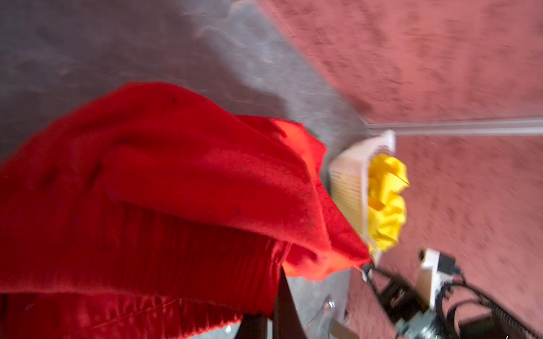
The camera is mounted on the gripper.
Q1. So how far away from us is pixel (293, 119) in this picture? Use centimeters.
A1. 38.2 cm

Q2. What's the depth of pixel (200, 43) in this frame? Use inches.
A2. 9.1 in

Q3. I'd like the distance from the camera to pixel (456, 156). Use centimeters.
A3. 63.9 cm

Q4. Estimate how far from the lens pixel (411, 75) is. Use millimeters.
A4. 424 mm

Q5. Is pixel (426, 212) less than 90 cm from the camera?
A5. yes

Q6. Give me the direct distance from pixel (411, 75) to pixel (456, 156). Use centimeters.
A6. 40.9 cm

